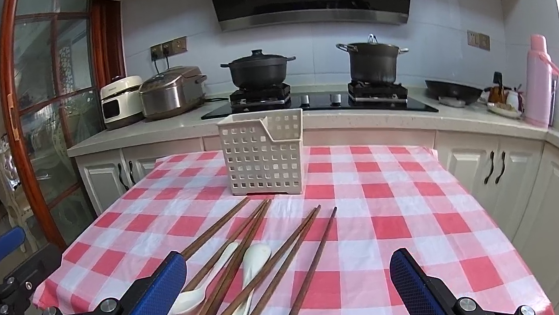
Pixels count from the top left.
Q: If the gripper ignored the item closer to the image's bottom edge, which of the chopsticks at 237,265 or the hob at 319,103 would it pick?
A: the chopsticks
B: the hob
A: B
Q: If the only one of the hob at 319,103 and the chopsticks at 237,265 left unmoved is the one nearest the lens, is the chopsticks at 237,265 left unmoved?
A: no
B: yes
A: B
